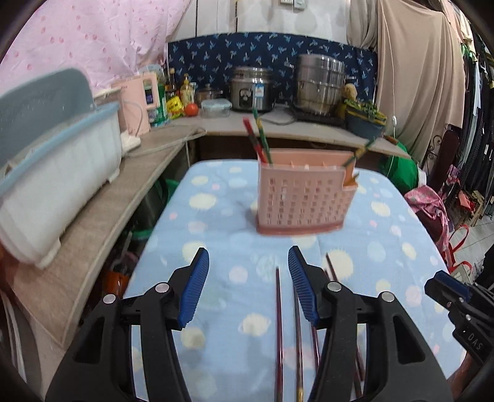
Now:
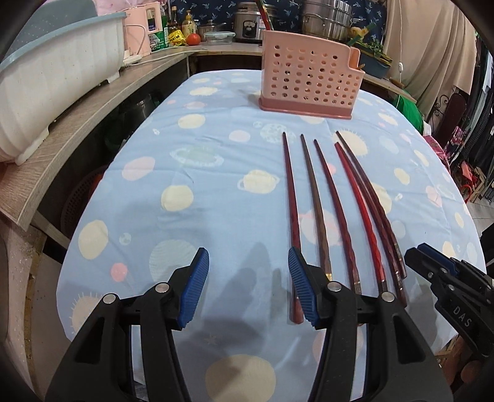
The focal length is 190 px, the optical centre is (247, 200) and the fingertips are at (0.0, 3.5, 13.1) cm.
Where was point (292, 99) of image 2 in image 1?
[286, 226]
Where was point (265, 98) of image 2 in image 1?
[261, 224]
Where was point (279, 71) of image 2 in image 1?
[274, 202]
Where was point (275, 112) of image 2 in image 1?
[270, 236]
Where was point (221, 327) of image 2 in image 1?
out of view
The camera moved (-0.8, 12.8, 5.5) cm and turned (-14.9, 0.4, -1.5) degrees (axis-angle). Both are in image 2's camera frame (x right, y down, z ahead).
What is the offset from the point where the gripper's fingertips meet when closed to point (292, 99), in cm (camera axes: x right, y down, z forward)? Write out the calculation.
Same point in image 1: (286, 226)
Lens distortion: too large to triangulate
Depth by eye ~ 28.5 cm
Right of the camera ~ 7.6 cm
Down from the camera ~ -17.1 cm
Offset = (right, down, depth) - fingertips = (7.6, -17.1, 28.5) - (0.0, 3.5, 13.1) = (7.6, -20.6, 15.4) cm
Between the fingers? no
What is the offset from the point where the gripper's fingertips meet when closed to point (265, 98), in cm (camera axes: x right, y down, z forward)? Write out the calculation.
Same point in image 1: (261, 224)
Lens distortion: too large to triangulate
Depth by eye ~ 29.1 cm
Right of the camera ~ 3.0 cm
Down from the camera ~ -17.4 cm
Offset = (right, down, depth) - fingertips = (3.0, -17.4, 29.1) - (0.0, 3.5, 13.1) = (3.0, -20.9, 16.0) cm
Between the fingers? no
